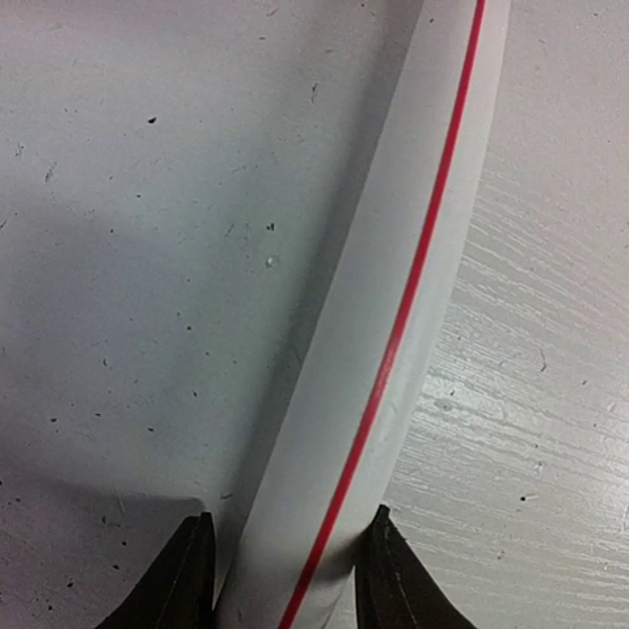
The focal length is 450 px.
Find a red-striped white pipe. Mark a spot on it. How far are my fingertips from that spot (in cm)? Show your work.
Where the fingertips would meet: pixel (291, 532), depth ≈ 9.4 cm
Red-striped white pipe: pixel (343, 431), depth ≈ 9.1 cm
Forward = object depth − fingertip depth = 9.1 − 9.4 = -0.3 cm
Right of the fingertips ≈ 1.1 cm
Down from the fingertips ≈ -2.5 cm
Straight-line distance = √(forward² + right² + down²) = √((-0.3)² + 1.1² + (-2.5)²) = 2.7 cm
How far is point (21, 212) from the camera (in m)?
0.102
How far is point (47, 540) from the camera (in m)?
0.095
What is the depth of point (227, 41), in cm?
11.1
